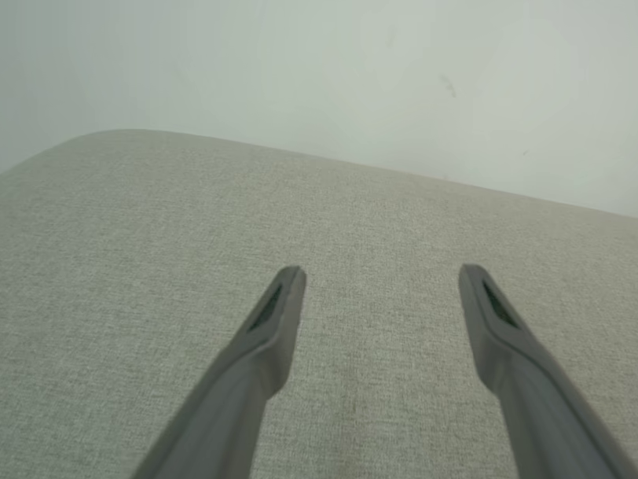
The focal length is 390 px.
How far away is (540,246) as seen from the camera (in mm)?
320

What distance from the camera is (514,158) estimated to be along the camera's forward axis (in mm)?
624

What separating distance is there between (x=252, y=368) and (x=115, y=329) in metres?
0.17

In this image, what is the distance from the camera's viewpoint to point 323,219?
0.31 m

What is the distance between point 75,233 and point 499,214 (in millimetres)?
350

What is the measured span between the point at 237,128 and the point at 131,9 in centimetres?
22.1

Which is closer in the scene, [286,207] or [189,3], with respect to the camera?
[286,207]

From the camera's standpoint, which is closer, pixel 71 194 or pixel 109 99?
pixel 71 194

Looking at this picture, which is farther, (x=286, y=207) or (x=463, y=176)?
(x=463, y=176)

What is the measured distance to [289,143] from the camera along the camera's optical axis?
660 millimetres

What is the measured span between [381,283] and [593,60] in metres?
0.54

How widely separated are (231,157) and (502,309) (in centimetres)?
37.3

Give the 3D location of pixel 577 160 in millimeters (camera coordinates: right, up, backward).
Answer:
(440, 134, -607)

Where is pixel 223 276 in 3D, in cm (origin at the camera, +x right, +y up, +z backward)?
(-5.9, -2.2, -25.5)

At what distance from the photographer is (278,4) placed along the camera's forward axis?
0.54 meters

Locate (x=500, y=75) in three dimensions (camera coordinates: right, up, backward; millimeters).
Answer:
(274, 251, -551)

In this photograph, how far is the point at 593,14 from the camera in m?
0.48

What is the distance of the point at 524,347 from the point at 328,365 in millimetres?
152

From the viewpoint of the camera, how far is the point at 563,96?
0.55 m

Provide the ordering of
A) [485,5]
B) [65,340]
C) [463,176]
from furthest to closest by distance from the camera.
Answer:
[463,176], [485,5], [65,340]

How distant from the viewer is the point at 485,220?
0.35 meters

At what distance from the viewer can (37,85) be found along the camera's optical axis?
2.201 feet

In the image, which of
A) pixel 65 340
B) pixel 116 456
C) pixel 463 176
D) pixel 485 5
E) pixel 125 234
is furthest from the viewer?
pixel 463 176
